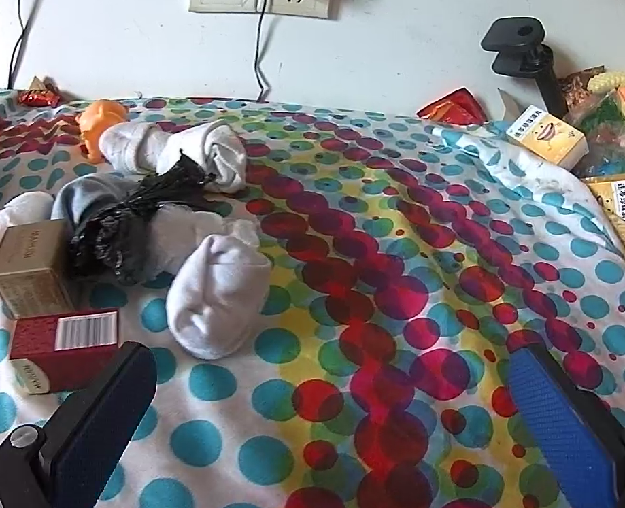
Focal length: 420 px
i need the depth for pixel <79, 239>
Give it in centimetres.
Roughly 21.1 cm.

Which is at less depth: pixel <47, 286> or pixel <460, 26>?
Pixel <47, 286>.

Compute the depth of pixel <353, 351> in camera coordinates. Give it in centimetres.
Roughly 23.0 cm.

